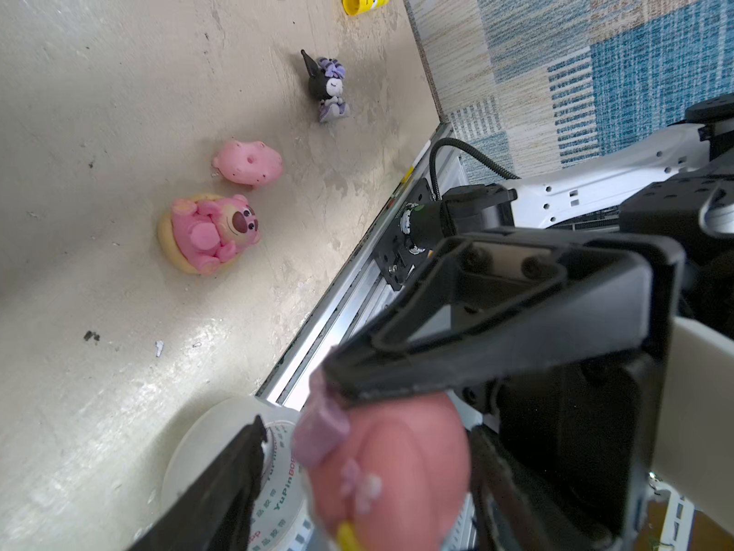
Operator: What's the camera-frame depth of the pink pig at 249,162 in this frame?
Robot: Somewhere near 23.9 cm.
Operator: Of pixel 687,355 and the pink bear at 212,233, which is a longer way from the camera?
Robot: The pink bear at 212,233 sits farther back.
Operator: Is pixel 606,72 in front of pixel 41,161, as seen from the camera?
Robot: No
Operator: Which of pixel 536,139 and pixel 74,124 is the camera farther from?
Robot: It would be pixel 536,139.
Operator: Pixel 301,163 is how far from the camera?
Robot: 31.0 cm.
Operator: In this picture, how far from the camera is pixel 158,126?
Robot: 21.0 cm, roughly.
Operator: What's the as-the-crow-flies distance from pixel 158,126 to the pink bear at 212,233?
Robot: About 8.2 cm apart.
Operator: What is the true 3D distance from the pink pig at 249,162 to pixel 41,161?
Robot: Roughly 11.5 cm.
